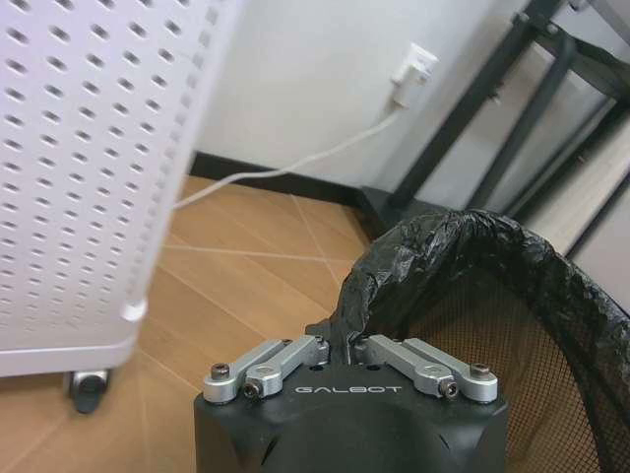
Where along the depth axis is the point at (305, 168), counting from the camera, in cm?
96.7 cm
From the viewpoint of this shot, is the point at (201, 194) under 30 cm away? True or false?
false
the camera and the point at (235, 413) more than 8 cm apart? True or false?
true
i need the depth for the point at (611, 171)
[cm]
121.6 cm
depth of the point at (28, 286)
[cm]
30.1 cm
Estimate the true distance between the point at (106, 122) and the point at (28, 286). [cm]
15.7 cm
